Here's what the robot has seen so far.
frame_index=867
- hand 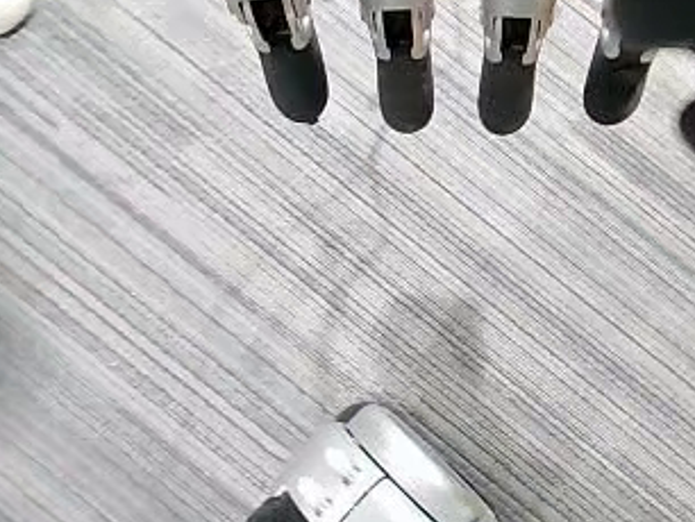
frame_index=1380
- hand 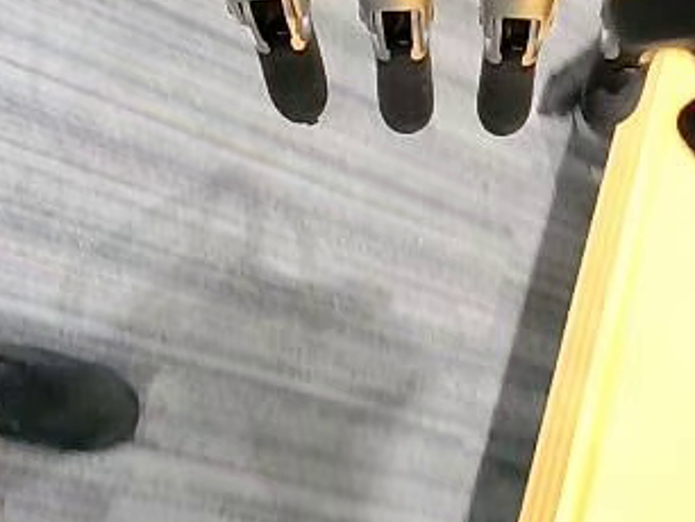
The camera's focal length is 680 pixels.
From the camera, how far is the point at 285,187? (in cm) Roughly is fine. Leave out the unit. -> 60
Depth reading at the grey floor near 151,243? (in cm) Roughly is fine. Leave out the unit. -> 57
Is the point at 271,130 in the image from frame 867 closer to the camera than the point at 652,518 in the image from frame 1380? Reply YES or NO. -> NO
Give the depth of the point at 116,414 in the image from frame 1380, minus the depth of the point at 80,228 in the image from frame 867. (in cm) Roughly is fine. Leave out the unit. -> -8
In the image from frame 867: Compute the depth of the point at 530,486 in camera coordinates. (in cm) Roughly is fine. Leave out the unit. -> 60
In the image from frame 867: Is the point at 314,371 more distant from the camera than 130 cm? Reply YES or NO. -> NO
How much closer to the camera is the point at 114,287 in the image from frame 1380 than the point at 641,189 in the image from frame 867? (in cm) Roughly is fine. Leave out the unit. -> 9
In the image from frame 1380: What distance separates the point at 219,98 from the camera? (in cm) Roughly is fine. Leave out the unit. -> 60
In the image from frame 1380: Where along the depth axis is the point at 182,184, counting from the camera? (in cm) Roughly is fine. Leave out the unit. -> 58
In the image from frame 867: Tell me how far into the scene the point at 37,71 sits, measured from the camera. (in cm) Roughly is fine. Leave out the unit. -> 65
